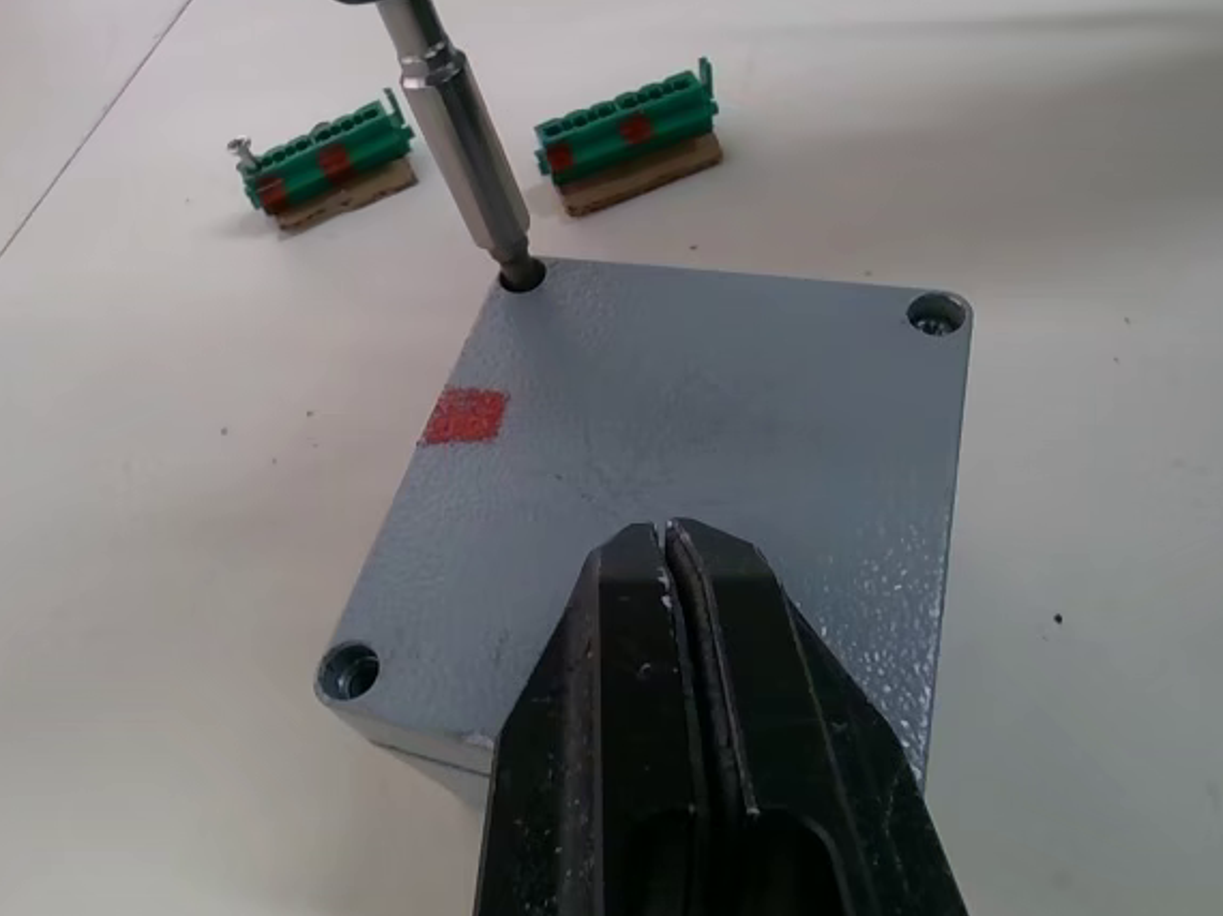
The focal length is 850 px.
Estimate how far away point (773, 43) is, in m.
0.25
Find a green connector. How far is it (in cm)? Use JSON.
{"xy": [646, 121], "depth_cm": 21.3}
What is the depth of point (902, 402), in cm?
10.9
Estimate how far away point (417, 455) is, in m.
0.12
